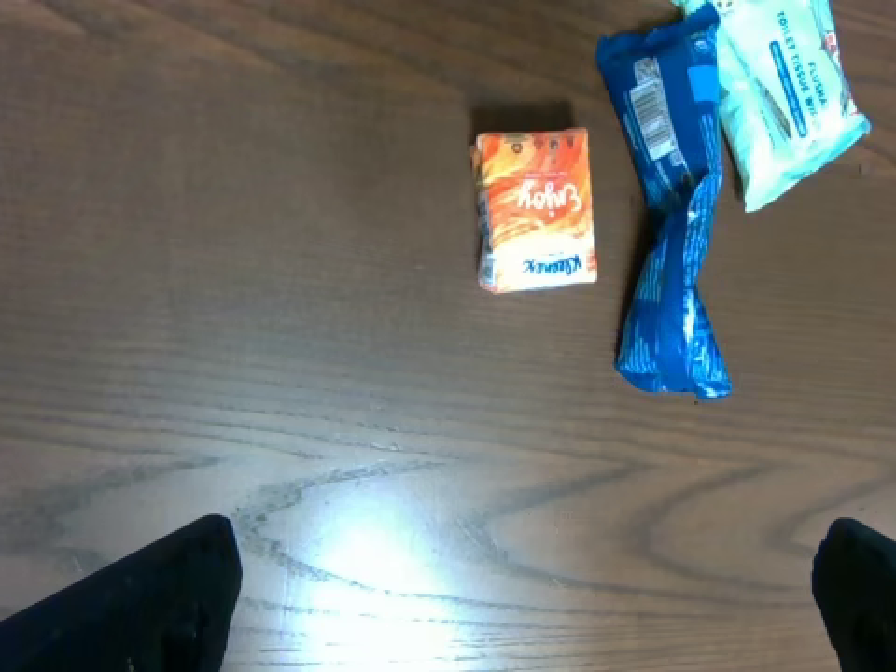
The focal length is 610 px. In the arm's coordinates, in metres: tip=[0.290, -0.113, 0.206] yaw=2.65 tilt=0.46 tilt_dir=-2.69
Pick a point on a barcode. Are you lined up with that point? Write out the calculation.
Barcode: at (650, 103)
Where the gripper would land: (399, 365)
Error right in the image ≈ 0.115 m
Error up in the image ≈ 0.128 m
Image right, in the arm's axes = (cos(yaw), sin(yaw)) = (cos(2.65), sin(2.65)) = (-0.882, 0.472)
Image up, in the arm's axes = (-sin(yaw), cos(yaw)) = (-0.472, -0.882)
Move = error right × image right + error up × image up = 0.115 × (-0.882, 0.472) + 0.128 × (-0.472, -0.882) = (-0.162, -0.059) m
Target = tip + move = (0.290, -0.113) + (-0.162, -0.059) = (0.128, -0.172) m
Distance to move = √((-0.162)² + (-0.059)²) = 0.172 m
Lined up (within 0.02 m)? 0.172 ≥ 0.02, so no
